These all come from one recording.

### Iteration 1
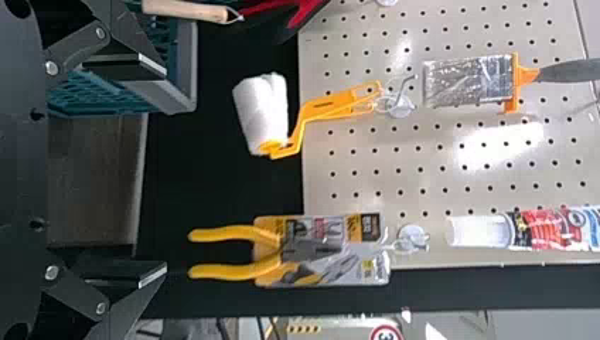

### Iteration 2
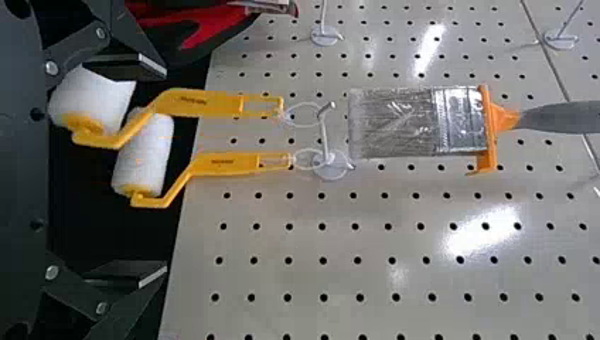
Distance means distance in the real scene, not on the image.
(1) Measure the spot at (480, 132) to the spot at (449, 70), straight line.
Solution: 17.4 cm
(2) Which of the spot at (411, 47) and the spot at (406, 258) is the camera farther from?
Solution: the spot at (411, 47)
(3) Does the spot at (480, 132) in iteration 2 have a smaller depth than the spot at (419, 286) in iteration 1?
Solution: yes
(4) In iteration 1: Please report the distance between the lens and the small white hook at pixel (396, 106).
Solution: 41.7 cm
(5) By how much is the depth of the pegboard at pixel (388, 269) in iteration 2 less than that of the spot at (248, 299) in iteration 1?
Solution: 17.7 cm
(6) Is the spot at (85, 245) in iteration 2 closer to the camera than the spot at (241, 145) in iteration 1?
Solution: yes
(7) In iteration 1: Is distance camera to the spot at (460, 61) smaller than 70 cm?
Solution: yes
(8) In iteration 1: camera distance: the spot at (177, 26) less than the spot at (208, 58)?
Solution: yes
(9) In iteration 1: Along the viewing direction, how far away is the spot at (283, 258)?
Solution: 30.6 cm
